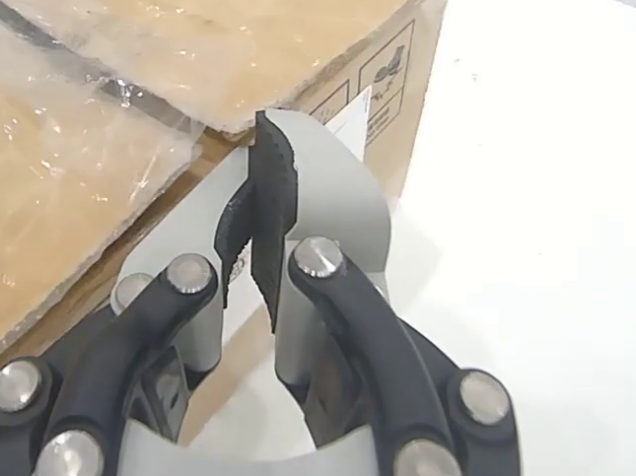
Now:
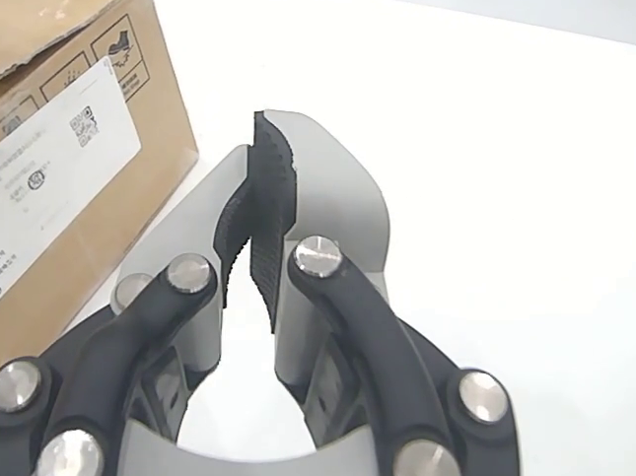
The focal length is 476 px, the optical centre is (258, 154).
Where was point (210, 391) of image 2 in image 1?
out of view
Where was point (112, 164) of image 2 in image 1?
hidden
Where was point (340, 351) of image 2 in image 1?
on the gripper
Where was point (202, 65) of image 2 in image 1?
hidden
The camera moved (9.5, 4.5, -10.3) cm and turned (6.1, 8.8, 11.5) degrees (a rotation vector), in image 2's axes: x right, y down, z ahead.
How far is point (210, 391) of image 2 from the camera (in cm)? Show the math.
Match in image 1: out of view, so can't triangulate
Depth by eye ≈ 27.8 cm
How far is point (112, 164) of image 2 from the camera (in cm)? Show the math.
Match in image 1: hidden, so can't triangulate
Depth by eye ≈ 29.8 cm
